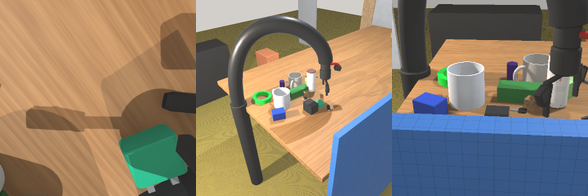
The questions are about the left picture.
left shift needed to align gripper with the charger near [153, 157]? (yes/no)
no

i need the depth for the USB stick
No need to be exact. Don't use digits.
seven inches

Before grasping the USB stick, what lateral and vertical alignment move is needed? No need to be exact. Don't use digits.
four inches to the right / zero inches up

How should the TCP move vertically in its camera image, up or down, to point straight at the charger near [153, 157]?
down

